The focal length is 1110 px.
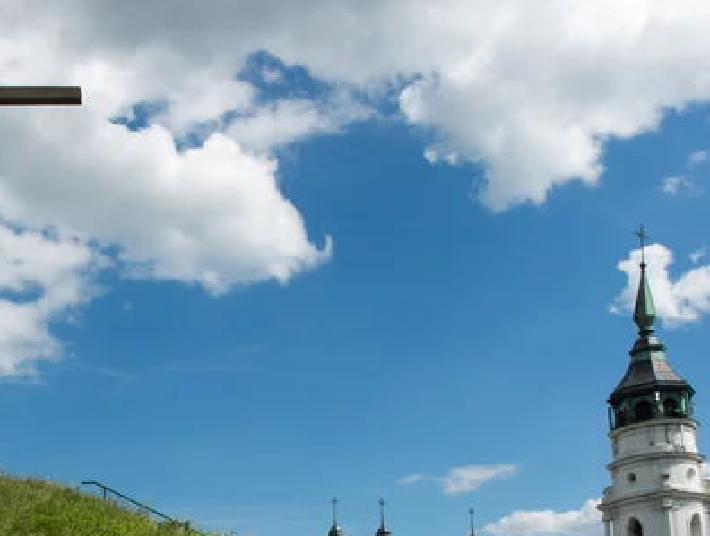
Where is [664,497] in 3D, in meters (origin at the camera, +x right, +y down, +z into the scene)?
(20.25, 15.04, 72.59)

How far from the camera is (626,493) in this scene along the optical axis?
7529 cm

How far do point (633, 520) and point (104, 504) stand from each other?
205ft

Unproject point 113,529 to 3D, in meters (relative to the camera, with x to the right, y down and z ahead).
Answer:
(-3.63, 3.94, 16.47)

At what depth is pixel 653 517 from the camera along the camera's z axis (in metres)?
73.3

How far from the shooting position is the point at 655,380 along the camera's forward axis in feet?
250

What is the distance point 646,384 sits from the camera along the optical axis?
76.5 metres

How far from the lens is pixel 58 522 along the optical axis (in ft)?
53.5

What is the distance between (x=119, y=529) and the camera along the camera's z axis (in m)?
16.6

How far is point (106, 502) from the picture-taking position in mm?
18972

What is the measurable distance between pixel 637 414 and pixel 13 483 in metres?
64.6

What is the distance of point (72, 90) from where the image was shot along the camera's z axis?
62.6 feet

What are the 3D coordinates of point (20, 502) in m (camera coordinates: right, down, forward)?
(-5.26, 3.70, 17.21)

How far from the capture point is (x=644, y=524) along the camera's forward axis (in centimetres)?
7369
